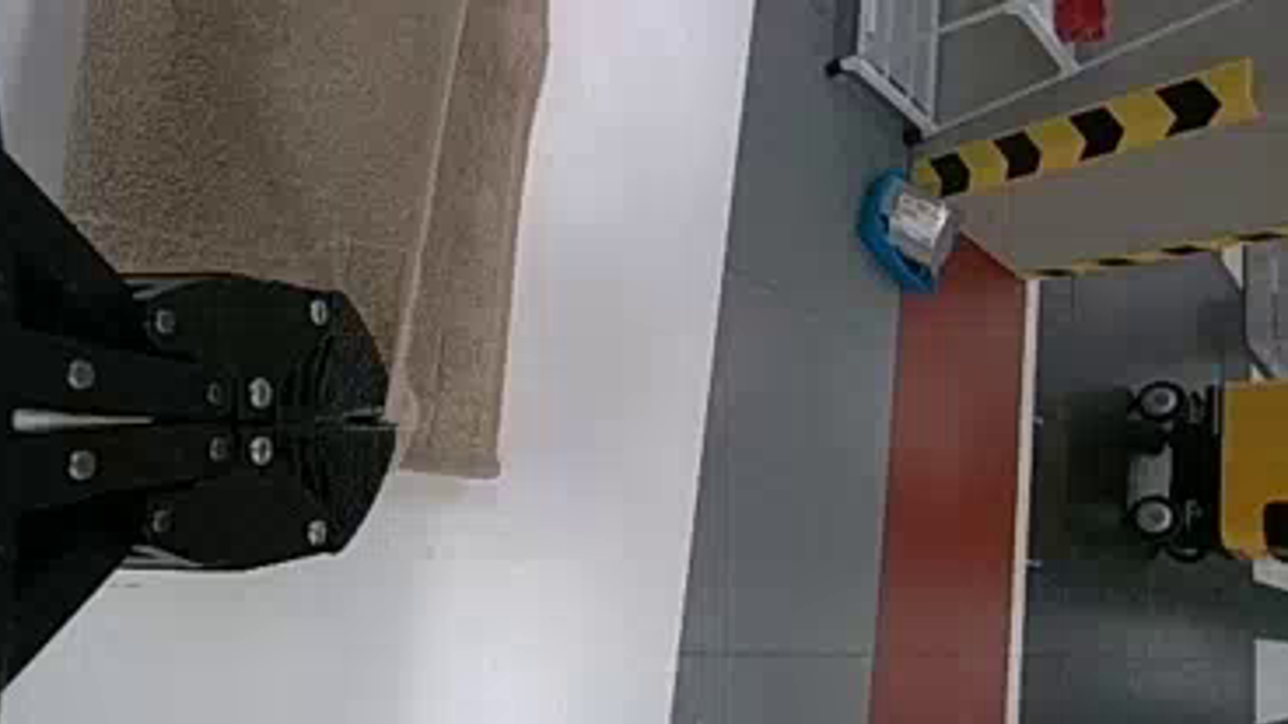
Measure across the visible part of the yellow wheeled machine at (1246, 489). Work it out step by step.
Actual size ~ 74.0 cm
Edges: (1246, 382), (1246, 557)
Size in the image = 557 - 382 = 175 px
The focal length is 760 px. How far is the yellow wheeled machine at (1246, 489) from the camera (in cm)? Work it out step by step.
Distance from the camera = focal length * actual size / size in the image = 760 * 74.0 / 175 = 321.4 cm
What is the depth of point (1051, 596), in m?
2.78
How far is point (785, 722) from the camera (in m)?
1.70
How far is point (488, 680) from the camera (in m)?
0.35
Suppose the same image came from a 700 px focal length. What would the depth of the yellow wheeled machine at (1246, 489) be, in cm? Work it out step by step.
Distance from the camera = focal length * actual size / size in the image = 700 * 74.0 / 175 = 296.0 cm
